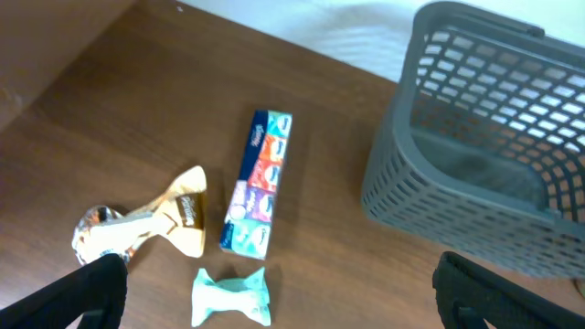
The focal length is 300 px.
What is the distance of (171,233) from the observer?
1.542 ft

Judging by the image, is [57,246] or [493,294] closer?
[493,294]

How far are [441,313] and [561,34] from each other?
0.64 meters

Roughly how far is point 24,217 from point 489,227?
70.1 cm

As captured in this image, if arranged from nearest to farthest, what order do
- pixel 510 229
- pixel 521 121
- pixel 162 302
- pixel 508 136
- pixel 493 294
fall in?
pixel 493 294, pixel 510 229, pixel 162 302, pixel 521 121, pixel 508 136

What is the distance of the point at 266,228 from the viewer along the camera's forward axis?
0.47 m

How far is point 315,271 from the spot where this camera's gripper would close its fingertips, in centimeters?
43.9

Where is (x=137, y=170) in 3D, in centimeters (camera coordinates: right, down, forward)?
(-28.8, 1.0, 54.5)

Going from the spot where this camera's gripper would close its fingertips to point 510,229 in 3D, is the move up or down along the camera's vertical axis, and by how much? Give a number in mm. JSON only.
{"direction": "down", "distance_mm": 43}

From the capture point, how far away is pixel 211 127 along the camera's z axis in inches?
23.73

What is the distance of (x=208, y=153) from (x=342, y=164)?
0.870ft

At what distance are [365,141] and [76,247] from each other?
54.8 cm

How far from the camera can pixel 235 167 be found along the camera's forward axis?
1.874 ft

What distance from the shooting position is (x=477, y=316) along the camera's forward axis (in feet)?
0.27

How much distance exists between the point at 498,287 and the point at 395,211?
0.38 meters

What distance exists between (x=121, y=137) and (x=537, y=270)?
761 mm

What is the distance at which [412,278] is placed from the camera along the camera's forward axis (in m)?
0.52

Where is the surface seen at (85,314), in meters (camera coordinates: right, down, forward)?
(-0.056, 0.040, 0.078)

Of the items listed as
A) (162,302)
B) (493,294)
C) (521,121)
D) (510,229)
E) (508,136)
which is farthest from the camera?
(508,136)

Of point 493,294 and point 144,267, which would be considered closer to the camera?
point 493,294

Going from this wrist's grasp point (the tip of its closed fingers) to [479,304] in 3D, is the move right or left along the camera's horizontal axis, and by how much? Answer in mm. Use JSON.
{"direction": "right", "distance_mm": 48}

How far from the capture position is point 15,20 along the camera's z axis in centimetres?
49.8

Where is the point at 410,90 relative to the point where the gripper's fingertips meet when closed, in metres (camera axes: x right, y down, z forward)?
(0.131, -0.117, 0.234)

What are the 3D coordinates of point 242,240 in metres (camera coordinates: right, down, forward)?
(-0.079, 0.117, 0.459)

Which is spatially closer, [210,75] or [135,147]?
[135,147]

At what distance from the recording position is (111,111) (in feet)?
1.94

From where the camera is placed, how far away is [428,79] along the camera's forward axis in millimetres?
534
